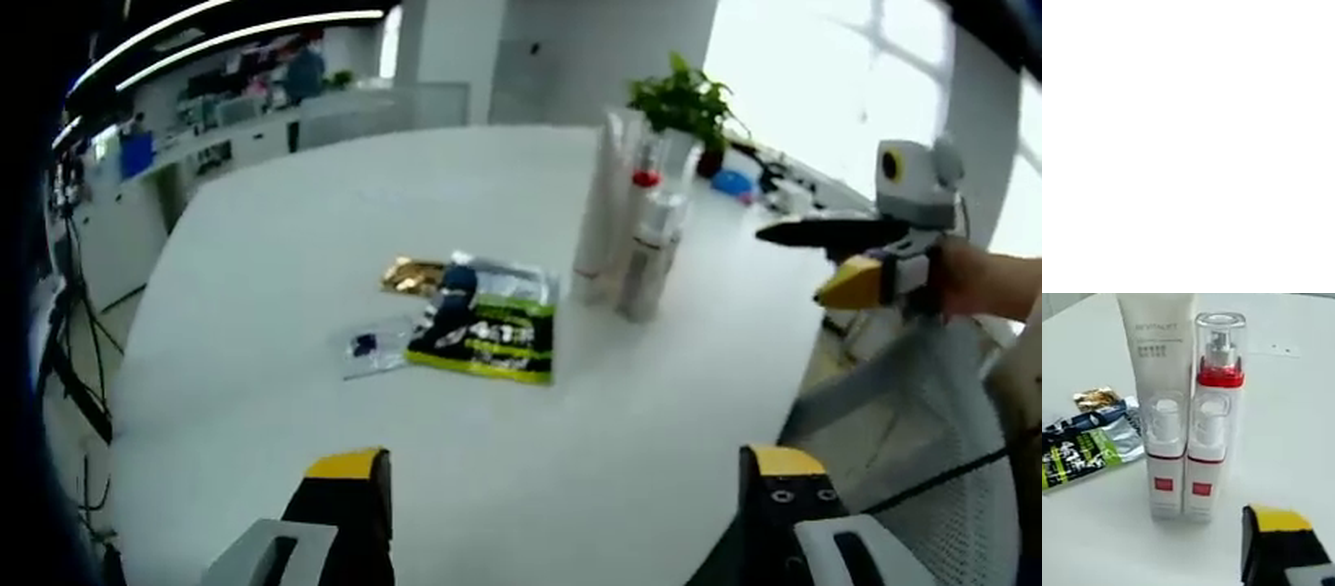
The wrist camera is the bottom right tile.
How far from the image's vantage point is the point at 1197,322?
0.664 feet

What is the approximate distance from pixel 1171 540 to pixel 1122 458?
0.117 metres

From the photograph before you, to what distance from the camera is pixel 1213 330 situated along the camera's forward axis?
0.201 meters

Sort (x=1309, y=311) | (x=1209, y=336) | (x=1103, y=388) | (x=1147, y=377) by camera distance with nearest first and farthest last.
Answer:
1. (x=1209, y=336)
2. (x=1147, y=377)
3. (x=1103, y=388)
4. (x=1309, y=311)

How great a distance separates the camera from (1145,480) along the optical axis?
0.302 meters

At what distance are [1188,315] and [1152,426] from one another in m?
0.086

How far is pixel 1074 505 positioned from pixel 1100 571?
81 mm

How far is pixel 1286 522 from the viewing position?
0.100m

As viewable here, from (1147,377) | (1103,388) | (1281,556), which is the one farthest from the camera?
(1103,388)

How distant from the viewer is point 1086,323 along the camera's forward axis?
0.721m

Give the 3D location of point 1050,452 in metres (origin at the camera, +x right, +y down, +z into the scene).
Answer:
(-0.164, 0.019, 0.321)

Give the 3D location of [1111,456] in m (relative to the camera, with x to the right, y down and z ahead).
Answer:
(-0.087, 0.020, 0.323)

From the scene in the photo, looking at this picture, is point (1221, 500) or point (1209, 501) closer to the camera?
point (1209, 501)

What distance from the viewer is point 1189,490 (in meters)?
0.229

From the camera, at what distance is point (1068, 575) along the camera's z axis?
0.688 ft

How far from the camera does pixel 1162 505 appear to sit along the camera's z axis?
248 mm

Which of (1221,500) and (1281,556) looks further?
(1221,500)

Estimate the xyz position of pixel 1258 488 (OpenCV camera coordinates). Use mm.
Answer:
(75, 52, 295)

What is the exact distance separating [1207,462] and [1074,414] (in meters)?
0.257

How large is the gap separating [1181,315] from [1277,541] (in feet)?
0.550

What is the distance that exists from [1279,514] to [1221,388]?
129 millimetres

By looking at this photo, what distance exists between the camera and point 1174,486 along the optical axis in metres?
0.229

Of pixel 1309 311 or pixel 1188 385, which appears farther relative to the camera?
pixel 1309 311
